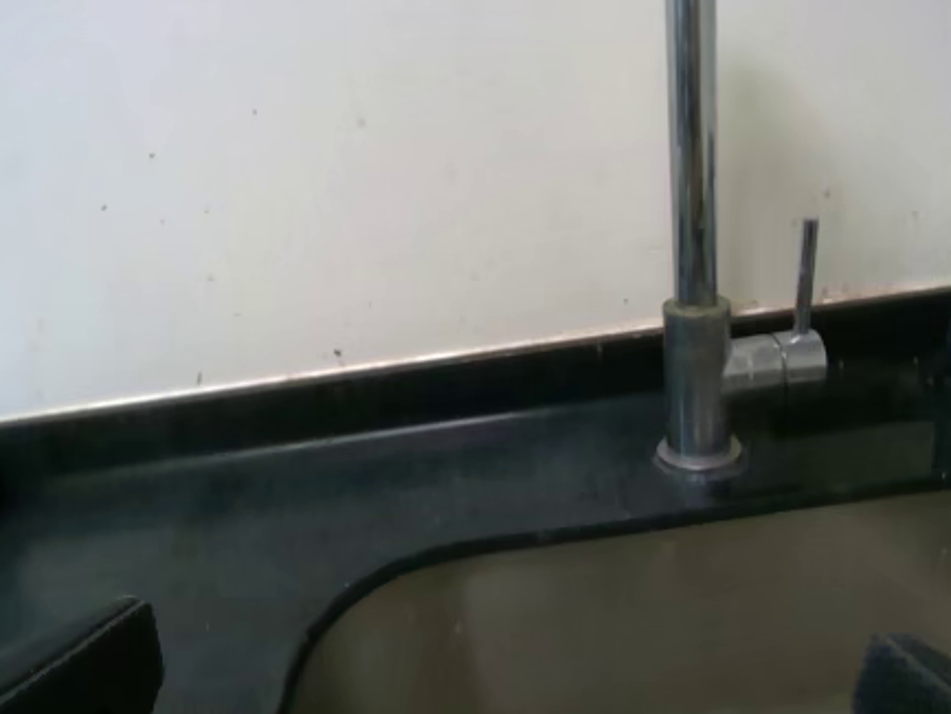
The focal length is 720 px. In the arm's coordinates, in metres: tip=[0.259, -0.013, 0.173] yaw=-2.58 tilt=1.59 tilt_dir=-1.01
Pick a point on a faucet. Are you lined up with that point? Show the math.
Faucet: at (690, 242)
Going straight down, the gripper lands: below the image
Gap right in the image ≈ 0.085 m
Gap up in the image ≈ 0.307 m
Image right, in the arm's axes = (cos(yaw), sin(yaw)) = (cos(-2.58), sin(-2.58)) = (-0.846, -0.533)
Image up, in the arm's axes = (-sin(yaw), cos(yaw)) = (0.533, -0.846)
Move = gap right · image right + gap up · image up = 0.085 · (-0.846, -0.533) + 0.307 · (0.533, -0.846) = (0.092, -0.305) m
Goal = tip + move = (0.259, -0.013) + (0.092, -0.305) = (0.351, -0.318) m
Length of the move = √(0.092² + (-0.305)²) = 0.319 m
Lined up (within 0.02 m)? 0.319 ≥ 0.02, so no
